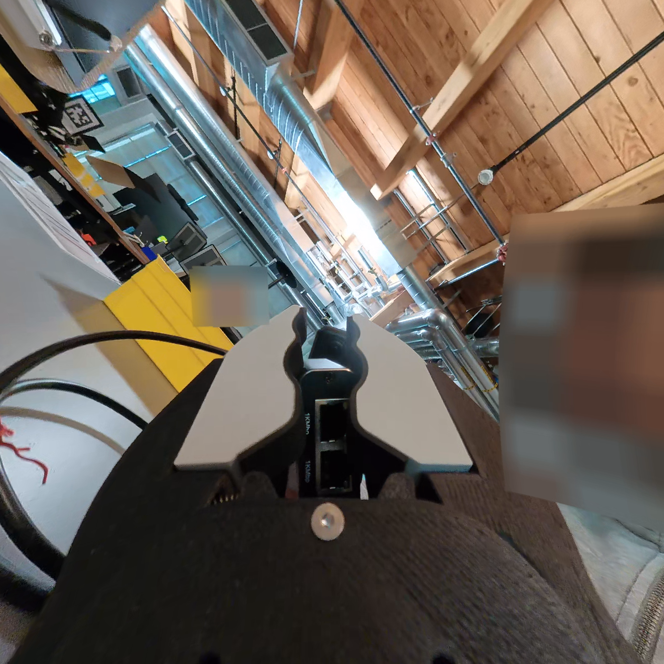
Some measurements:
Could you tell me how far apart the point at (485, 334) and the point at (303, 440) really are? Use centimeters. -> 369
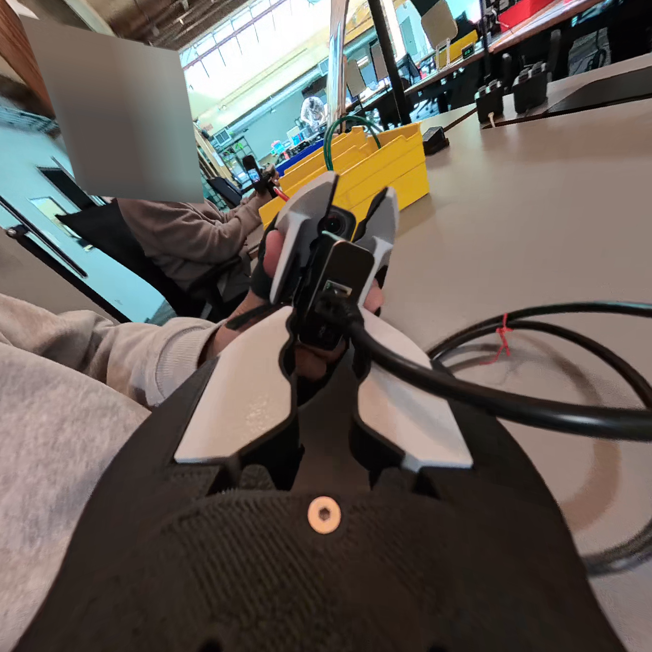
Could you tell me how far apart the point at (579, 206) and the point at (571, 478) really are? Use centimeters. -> 26
